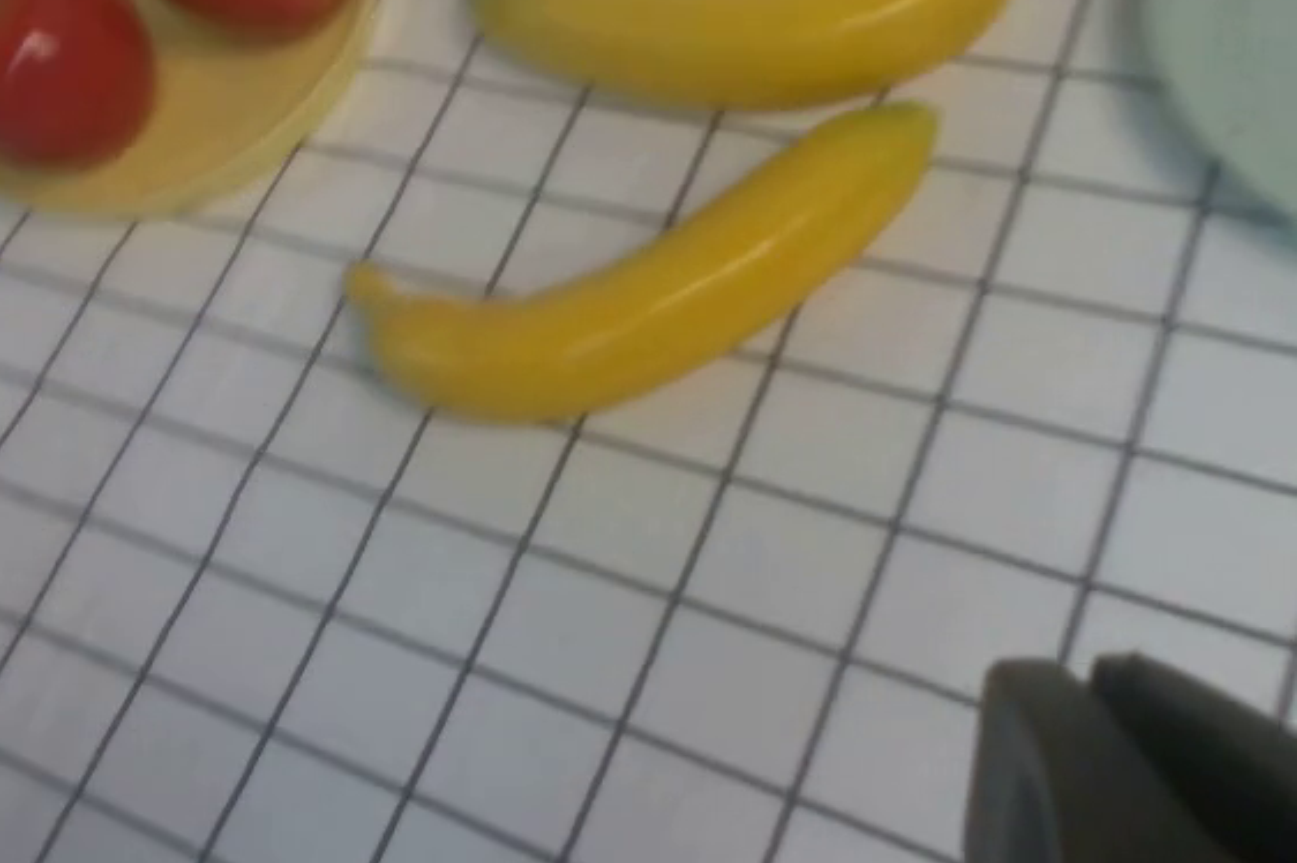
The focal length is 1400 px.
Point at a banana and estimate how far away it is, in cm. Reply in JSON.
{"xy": [827, 31], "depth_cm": 41.6}
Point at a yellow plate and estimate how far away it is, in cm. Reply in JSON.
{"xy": [238, 100], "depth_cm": 50.4}
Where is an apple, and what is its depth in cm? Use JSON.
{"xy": [28, 42], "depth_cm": 45.5}
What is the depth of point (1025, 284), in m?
0.398
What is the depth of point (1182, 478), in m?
0.363
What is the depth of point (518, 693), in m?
0.393
